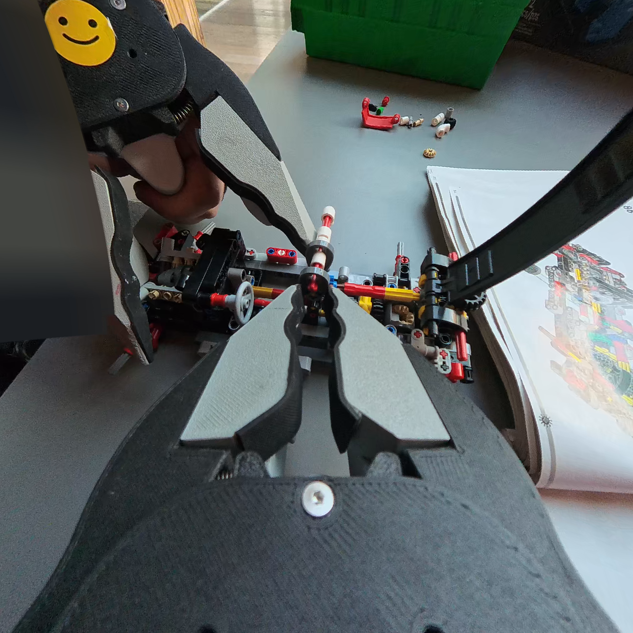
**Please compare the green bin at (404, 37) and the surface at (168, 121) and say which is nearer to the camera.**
the surface at (168, 121)

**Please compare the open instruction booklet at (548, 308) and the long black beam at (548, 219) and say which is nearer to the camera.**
the long black beam

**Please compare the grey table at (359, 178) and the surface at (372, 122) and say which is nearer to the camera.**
the grey table at (359, 178)

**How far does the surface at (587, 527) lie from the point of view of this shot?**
~13.2 centimeters

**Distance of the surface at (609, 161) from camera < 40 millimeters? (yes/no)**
no

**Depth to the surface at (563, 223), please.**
~8.6 centimeters

